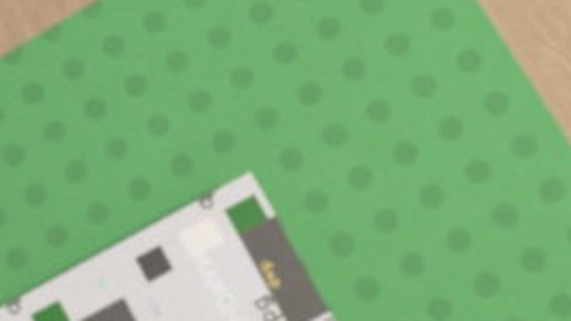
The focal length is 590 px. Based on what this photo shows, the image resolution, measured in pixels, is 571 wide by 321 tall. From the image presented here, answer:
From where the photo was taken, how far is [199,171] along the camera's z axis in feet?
1.197

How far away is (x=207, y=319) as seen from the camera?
12.72 inches

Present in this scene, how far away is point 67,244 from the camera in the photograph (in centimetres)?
34.4

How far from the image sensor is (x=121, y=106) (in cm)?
36.7
